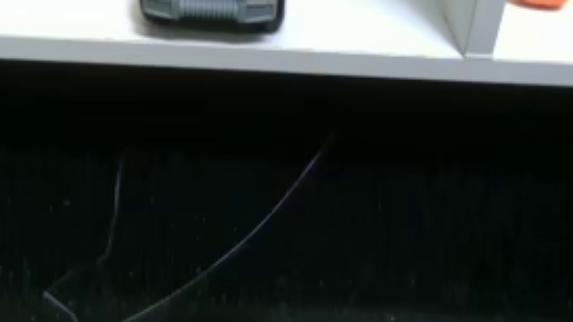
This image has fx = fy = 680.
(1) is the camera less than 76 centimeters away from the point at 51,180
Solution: Yes.
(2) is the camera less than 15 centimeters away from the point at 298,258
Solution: No.
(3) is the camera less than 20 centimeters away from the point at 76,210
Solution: No.
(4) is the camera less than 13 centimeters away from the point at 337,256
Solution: No.
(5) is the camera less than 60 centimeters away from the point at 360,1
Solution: Yes.
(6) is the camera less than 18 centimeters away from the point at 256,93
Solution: No.
